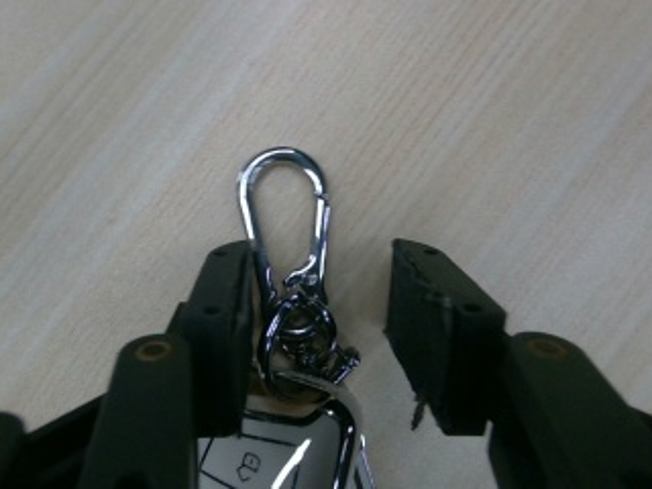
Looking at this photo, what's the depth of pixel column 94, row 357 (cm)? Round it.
11 cm from the camera.

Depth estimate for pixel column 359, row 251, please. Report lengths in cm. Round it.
Roughly 11 cm.

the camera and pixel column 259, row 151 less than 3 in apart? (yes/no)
no

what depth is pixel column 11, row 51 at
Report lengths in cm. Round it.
About 11 cm.

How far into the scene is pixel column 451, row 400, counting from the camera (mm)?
74 mm from the camera.

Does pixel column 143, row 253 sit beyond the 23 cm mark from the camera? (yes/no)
no

